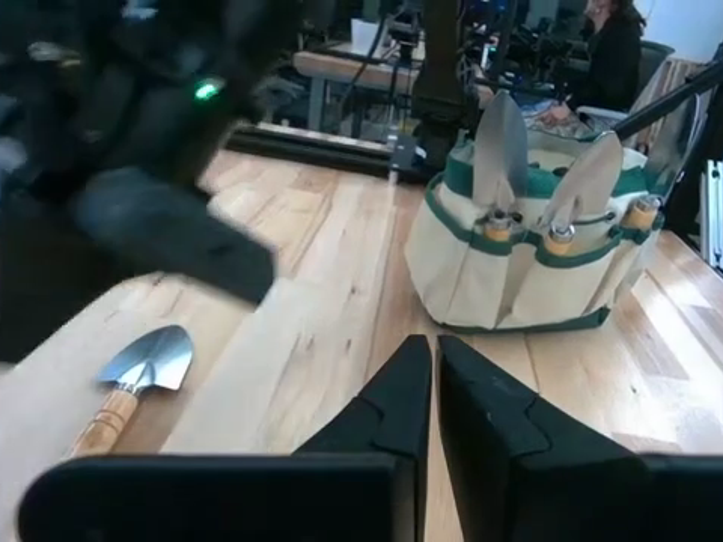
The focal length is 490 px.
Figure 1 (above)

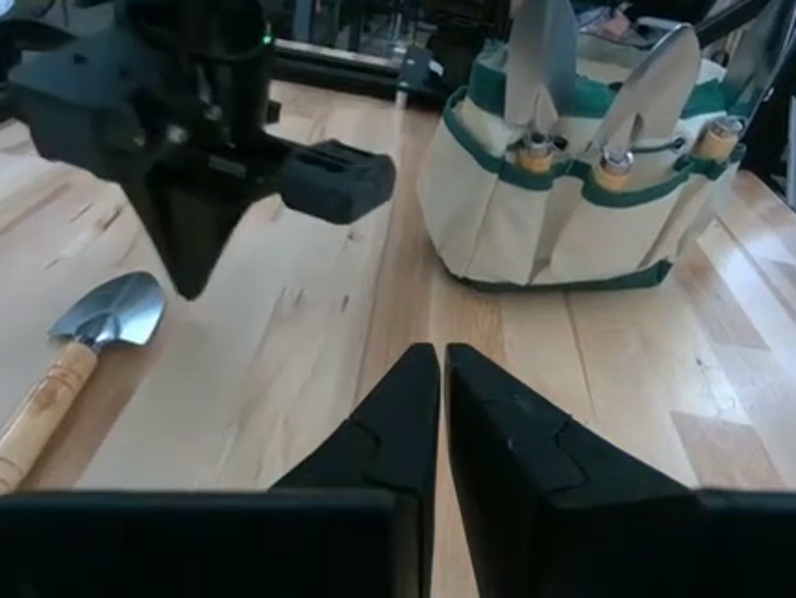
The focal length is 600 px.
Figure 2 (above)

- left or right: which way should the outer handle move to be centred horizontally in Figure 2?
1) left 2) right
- 2)
